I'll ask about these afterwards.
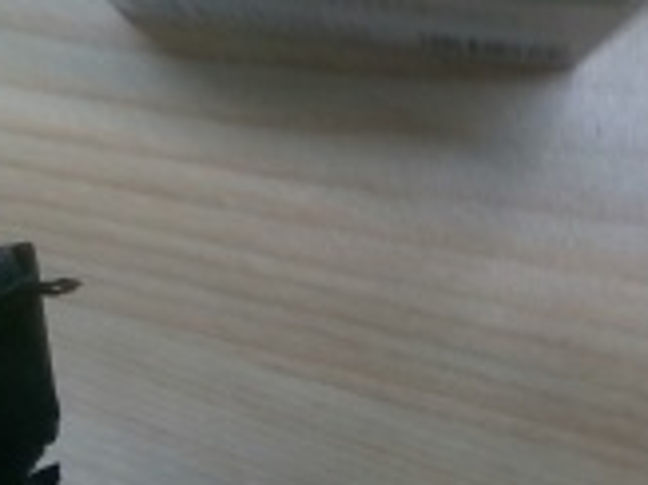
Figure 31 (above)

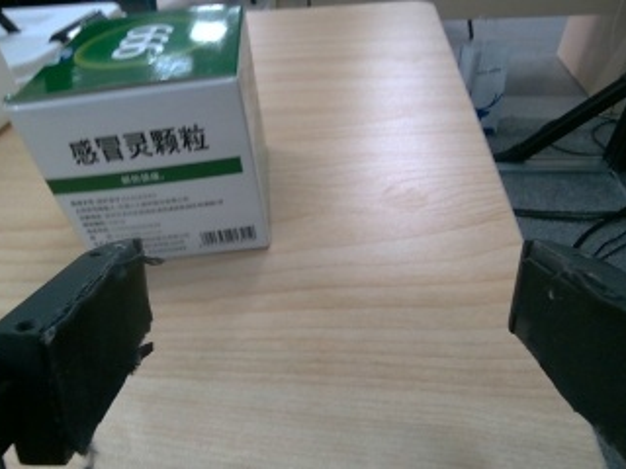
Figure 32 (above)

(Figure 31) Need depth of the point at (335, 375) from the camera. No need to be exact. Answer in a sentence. The range from the camera to the point at (335, 375) is 14 centimetres.
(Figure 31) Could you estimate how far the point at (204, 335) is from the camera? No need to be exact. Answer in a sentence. The depth of the point at (204, 335) is 14 centimetres.
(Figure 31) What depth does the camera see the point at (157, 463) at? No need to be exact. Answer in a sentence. Relative to the camera, the point at (157, 463) sits at a depth of 14 centimetres.
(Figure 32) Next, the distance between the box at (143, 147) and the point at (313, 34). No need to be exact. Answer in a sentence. The point at (313, 34) lies at a distance from the box at (143, 147) of about 30 centimetres.
